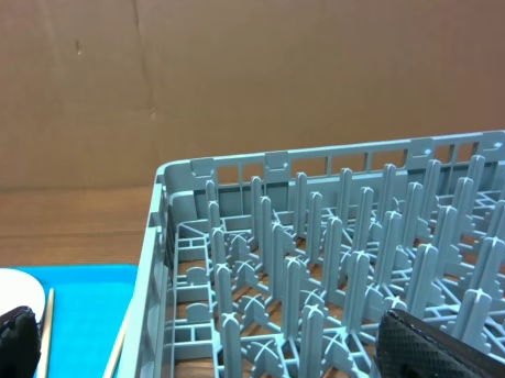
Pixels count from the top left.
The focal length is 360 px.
<question>How much more forward travel do the fingers need to be level with the grey dish rack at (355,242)?</question>
<answer>around 26.2cm</answer>
<question>Please report the left/right offset of the teal tray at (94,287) from the gripper.</question>
<answer>left 12.8cm</answer>
<question>Left or right: where is the grey dish rack relative to the jaws?</question>
<answer>right</answer>
